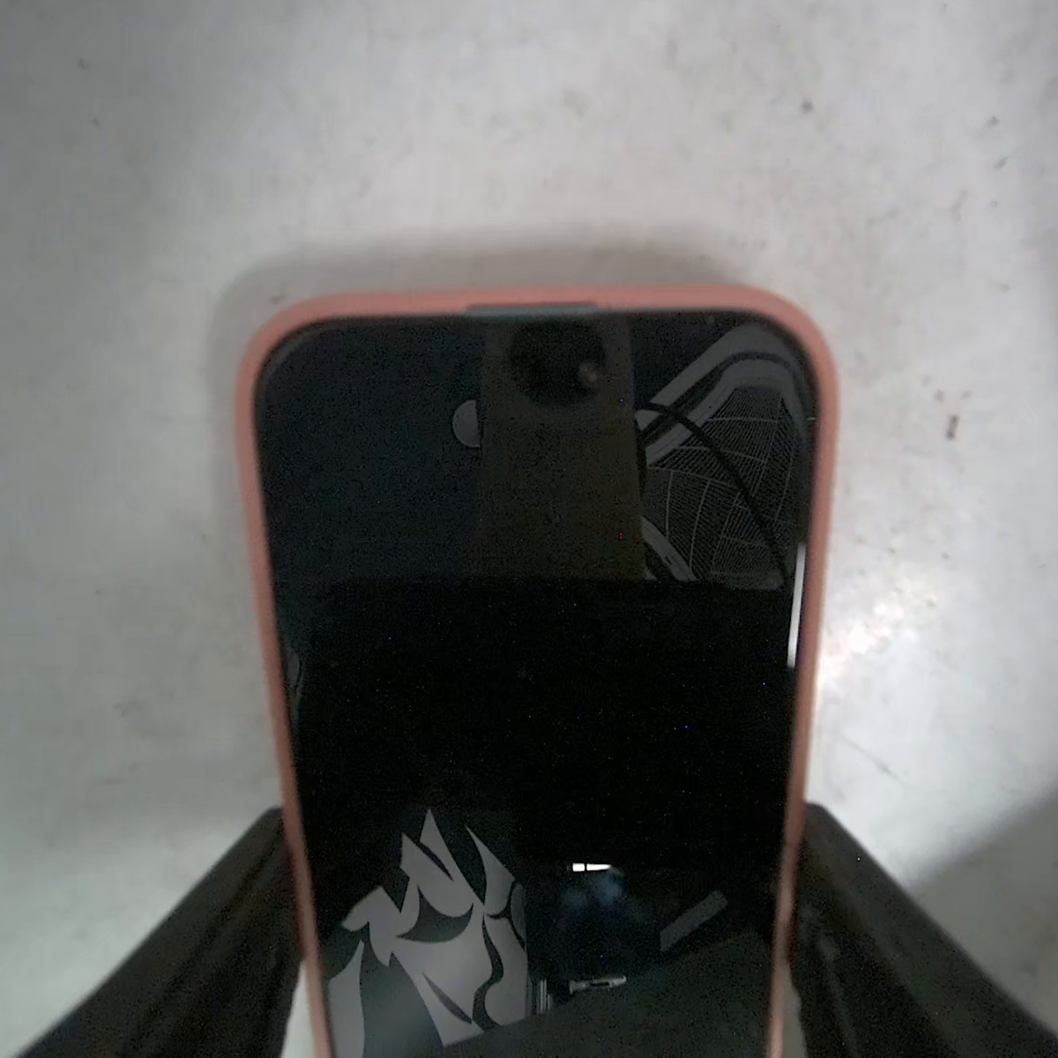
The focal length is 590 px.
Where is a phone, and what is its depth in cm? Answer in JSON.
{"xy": [518, 897], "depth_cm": 8.7}
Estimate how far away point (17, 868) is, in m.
0.104
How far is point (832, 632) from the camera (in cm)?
8.8
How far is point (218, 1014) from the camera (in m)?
0.063
